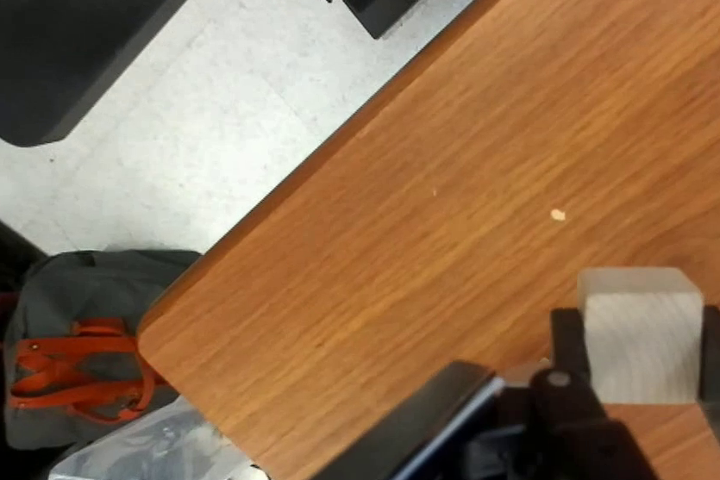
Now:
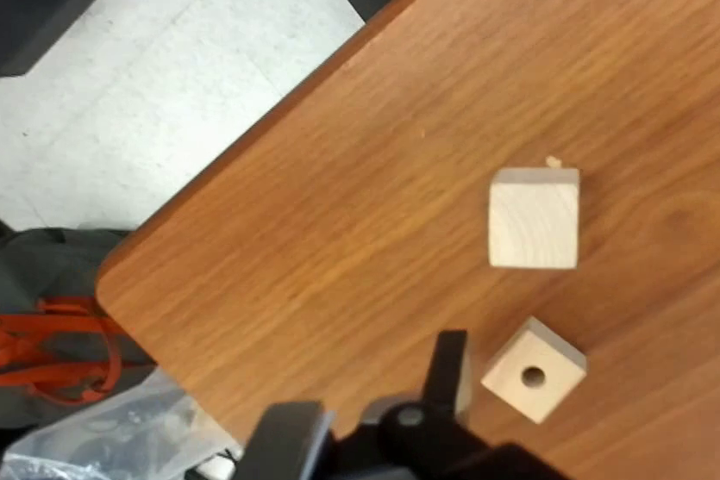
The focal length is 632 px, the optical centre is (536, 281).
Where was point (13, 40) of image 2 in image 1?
[52, 112]
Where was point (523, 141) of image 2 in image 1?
[529, 196]
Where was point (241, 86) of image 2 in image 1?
[256, 106]
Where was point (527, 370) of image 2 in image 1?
hidden
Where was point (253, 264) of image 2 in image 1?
[282, 316]
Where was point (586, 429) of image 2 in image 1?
hidden
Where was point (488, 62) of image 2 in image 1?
[493, 126]
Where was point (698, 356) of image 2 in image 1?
hidden
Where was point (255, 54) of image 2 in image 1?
[269, 75]
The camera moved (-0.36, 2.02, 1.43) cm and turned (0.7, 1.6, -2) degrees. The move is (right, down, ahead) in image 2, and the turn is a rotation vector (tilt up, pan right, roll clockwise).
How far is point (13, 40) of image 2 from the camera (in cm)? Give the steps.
Same point in image 1: (52, 112)
Lens distortion: small
With the camera's turn undone = (52, 112) rotated by (-0.7, -1.6, 2) degrees = (31, 99)
Disparity in y = 99 - 40 = 59 px
Pixels from centre = 99 - 281 = -182 px
Depth = (focal length * move down - pixels from centre * move ahead) / disparity = (632 * 2.02 - (-182) * 1.43) / 59 = (1276.64 - (-260.26)) / 59 = 1536.9 / 59 = 26.0 cm
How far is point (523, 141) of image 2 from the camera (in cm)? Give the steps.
Same point in image 1: (529, 196)
Lens distortion: small
With the camera's turn undone = (529, 196) rotated by (-0.7, -1.6, 2) degrees = (514, 203)
Disparity in y = 203 - 141 = 62 px
Pixels from centre = 203 - 281 = -78 px
Depth = (focal length * move down - pixels from centre * move ahead) / disparity = (632 * 2.02 - (-78) * 1.43) / 62 = (1276.64 - (-111.54)) / 62 = 1388.18 / 62 = 22.4 cm
